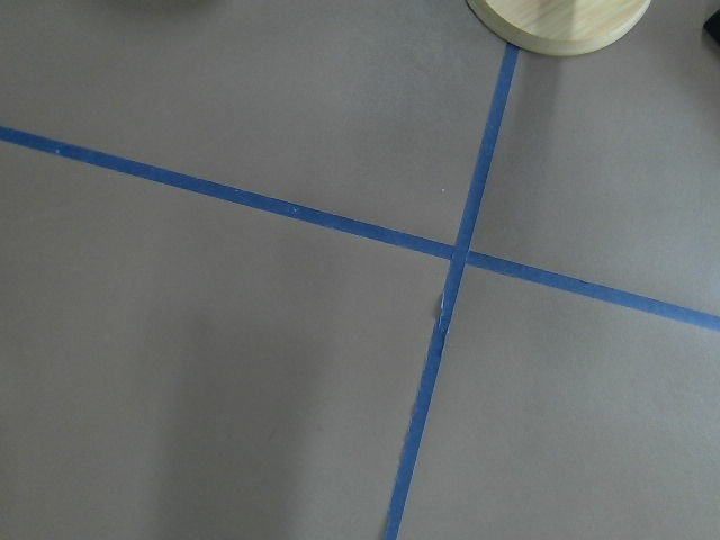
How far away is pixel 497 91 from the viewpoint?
37.4 cm

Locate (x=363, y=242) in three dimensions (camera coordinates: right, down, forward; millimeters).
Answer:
(2, -18, 361)

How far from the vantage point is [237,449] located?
0.347 m

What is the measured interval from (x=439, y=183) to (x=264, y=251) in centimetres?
13.1

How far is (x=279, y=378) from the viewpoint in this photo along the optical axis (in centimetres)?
35.2

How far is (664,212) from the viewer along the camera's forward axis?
370 millimetres

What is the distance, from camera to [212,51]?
37.0 centimetres

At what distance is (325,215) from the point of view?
0.362 meters

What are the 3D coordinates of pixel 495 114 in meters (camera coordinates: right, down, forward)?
(0.096, -0.110, 0.372)

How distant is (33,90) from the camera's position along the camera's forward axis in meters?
0.364

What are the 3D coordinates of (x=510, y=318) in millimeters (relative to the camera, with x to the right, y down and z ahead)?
(103, 35, 360)

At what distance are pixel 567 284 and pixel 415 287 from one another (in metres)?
0.107

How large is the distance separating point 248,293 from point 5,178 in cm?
18.6

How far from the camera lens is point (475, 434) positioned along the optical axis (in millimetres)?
353

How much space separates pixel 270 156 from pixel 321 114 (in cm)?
4.7

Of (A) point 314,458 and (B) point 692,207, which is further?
(B) point 692,207

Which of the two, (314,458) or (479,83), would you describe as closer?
(314,458)

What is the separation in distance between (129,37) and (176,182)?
11.1cm

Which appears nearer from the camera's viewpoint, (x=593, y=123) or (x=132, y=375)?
(x=132, y=375)

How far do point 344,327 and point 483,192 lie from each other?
0.136 meters

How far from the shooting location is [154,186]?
14.20 inches
